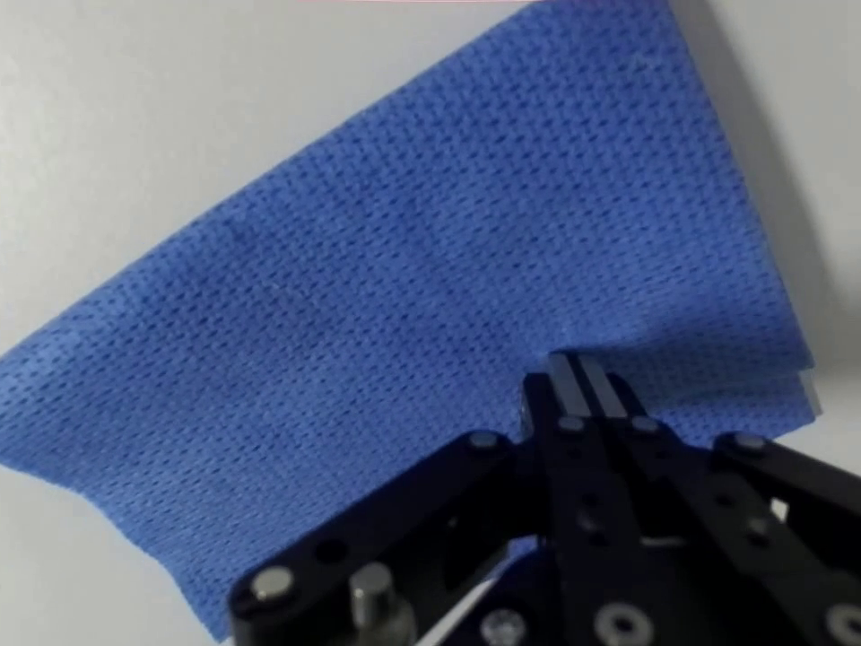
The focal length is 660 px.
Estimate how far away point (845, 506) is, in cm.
10.8
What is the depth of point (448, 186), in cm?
14.9
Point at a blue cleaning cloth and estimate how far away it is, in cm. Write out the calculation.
Position in the image: (509, 222)
Edges: (1, 462), (744, 186)
Size in pixels = sqrt((744 - 1)^2 + (462 - 186)^2) = 793 px
Actual size ≈ 19.3 cm
Distance from the camera = focal length * actual size / size in pixels = 660 * 19.3 / 793 = 16.1 cm
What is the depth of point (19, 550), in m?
0.20
